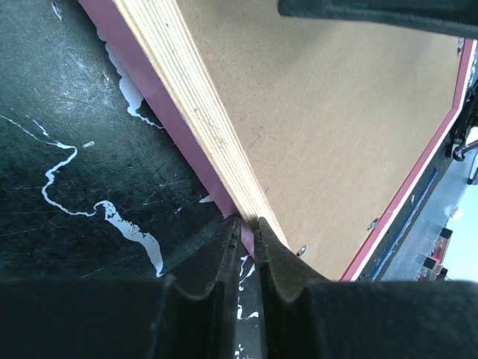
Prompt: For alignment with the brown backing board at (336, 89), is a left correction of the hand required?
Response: nope

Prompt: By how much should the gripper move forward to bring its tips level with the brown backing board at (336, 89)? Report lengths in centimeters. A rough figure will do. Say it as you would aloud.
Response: eight centimetres

